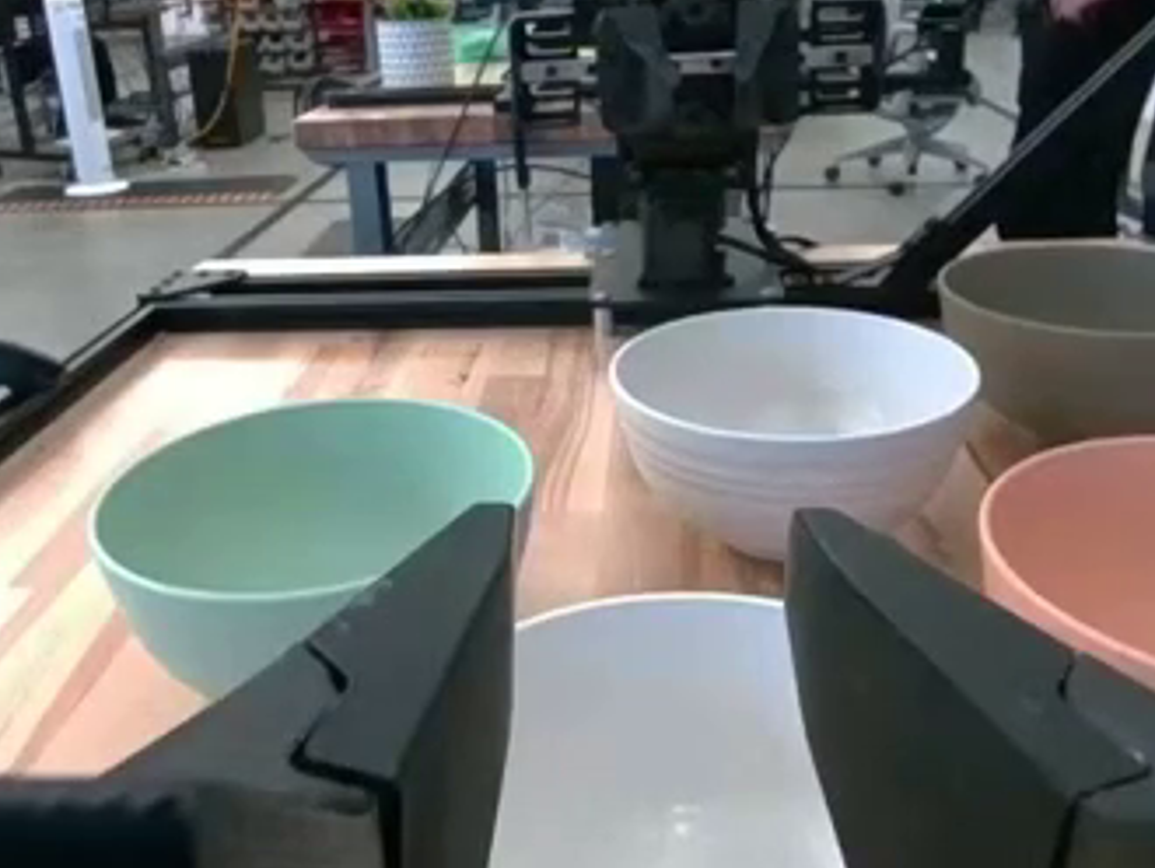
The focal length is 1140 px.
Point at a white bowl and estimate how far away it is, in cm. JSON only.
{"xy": [789, 407], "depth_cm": 53.0}
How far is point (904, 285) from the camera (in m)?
0.74
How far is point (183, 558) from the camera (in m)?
0.41
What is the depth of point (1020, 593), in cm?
28.0
